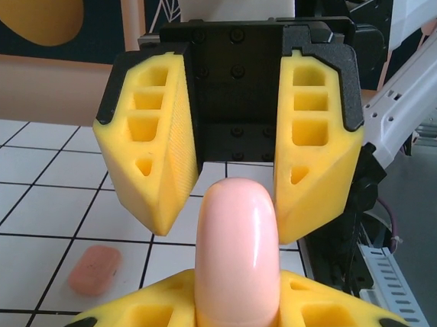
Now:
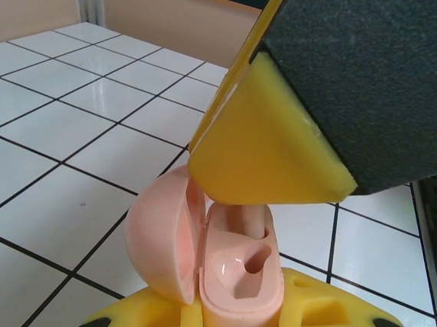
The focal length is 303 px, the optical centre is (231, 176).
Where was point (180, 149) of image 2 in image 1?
[68, 240]
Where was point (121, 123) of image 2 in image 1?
out of view
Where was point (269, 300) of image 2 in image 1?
moved
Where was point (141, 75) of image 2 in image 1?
[10, 164]
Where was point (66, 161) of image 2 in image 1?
out of view
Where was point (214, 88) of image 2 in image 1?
[93, 155]
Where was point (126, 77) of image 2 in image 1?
out of view
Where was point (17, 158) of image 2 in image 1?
out of view
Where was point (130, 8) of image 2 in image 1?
out of view
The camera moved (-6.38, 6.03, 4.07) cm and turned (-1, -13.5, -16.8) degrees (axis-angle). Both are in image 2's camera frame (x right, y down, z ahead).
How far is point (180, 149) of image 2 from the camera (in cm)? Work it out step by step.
Same point in image 1: (68, 240)
Lens distortion: small
Corrected for the turn = (68, 240) rotated by (1, 13.5, 16.8) degrees = (141, 194)
Disparity in y = 194 - 149 = 45 px
Pixels from centre = 194 - 176 = 18 px
Depth = (focal length * move down - pixels from centre * move ahead) / disparity = (303 * 6.03 - 18 * 4.07) / 45 = (1827.09 - 73.26) / 45 = 1753.83 / 45 = 39.0 cm
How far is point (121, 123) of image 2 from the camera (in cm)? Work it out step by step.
Same point in image 1: out of view, so can't triangulate
Estimated depth ≈ 40.4 cm
